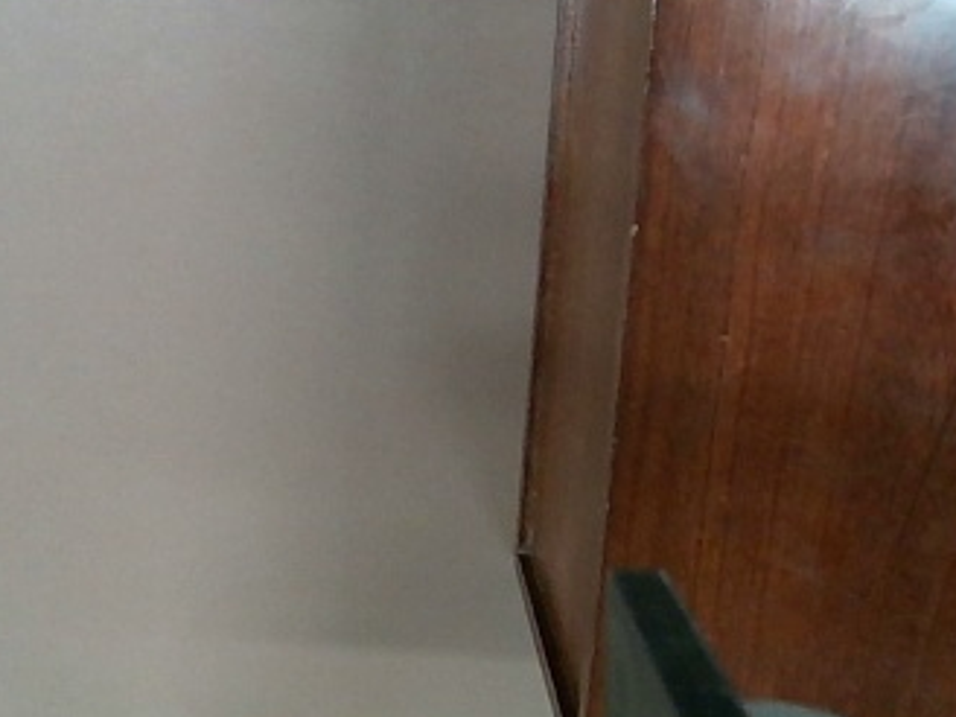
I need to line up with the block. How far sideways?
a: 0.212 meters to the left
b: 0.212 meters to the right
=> b
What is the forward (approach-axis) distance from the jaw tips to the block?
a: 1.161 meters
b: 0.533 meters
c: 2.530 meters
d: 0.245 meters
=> d
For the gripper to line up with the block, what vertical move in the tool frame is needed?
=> 0.006 meters up
